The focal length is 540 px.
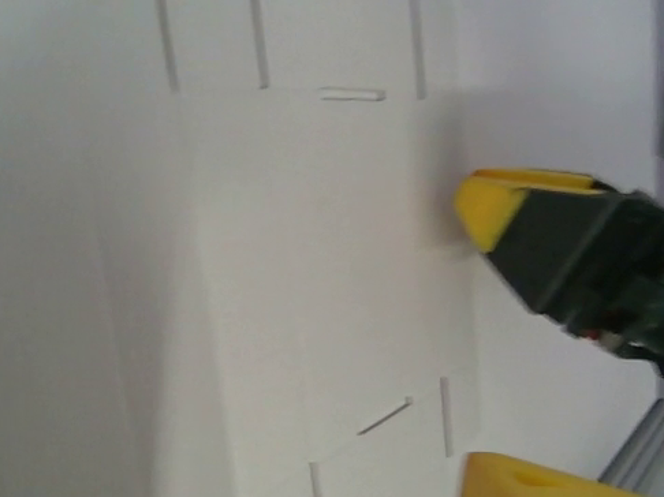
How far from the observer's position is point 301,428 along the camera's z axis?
0.705ft

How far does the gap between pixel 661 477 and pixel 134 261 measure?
727 mm

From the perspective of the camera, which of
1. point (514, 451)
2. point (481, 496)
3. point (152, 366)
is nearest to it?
point (481, 496)

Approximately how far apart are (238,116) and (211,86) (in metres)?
0.014

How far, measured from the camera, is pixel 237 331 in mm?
191

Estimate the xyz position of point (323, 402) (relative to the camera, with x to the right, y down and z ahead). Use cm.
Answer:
(-0.4, 6.5, 22.5)

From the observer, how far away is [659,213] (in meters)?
0.234

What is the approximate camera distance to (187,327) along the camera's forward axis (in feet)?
0.574

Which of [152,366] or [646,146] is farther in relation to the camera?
[646,146]

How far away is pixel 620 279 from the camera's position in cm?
24.1

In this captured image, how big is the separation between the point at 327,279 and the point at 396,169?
0.073 meters

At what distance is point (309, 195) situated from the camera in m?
0.221

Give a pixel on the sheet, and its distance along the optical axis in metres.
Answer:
(324, 292), 0.227 metres

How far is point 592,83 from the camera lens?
1.624 ft

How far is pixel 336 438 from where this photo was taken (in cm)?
23.1

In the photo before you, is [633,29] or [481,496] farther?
[633,29]

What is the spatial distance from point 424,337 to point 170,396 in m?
0.154

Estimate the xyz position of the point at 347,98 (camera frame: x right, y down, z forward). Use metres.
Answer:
(0.007, -0.066, 0.240)
